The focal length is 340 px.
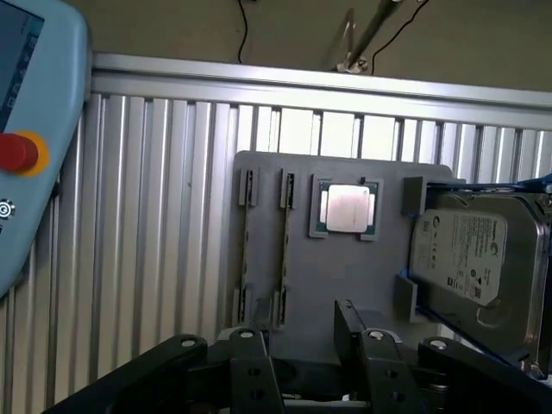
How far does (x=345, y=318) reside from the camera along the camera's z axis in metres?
0.125

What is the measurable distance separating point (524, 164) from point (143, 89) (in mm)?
378

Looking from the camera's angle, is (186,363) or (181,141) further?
(181,141)

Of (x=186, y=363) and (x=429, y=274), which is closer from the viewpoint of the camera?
(x=186, y=363)

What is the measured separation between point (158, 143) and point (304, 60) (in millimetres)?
938

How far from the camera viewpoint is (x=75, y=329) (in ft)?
1.064

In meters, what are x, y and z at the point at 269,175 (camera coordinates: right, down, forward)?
(-0.005, -0.033, 0.318)

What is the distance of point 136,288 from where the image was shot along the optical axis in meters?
0.326

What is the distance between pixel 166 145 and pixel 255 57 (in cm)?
91.0

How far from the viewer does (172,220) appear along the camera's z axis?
12.73 inches

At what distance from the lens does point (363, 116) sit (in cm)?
32.6

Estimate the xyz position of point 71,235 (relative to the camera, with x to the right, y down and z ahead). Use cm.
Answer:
(-19.4, 2.3, 32.0)

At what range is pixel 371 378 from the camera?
0.081m

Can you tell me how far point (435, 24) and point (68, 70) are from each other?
4.098 ft

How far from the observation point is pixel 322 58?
112.7 cm

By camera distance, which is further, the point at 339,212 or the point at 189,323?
the point at 189,323

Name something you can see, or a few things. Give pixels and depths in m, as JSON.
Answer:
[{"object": "CPU", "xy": [347, 209], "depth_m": 0.307}, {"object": "grey holder tray", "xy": [345, 276], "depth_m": 0.324}, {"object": "teach pendant", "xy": [35, 128], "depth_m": 0.270}, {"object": "hard drive", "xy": [469, 259], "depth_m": 0.233}]

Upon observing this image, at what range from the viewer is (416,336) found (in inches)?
13.02
